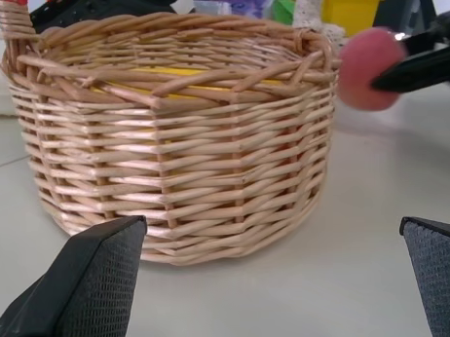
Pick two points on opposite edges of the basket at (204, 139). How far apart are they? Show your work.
Actual size ≈ 17.8 cm
Edge pixels: (13, 98), (325, 166)
Apparent size = √((325 − 13)² + (166 − 98)²) = 319 px
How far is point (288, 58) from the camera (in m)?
0.294
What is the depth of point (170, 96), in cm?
16.3
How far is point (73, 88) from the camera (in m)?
0.170
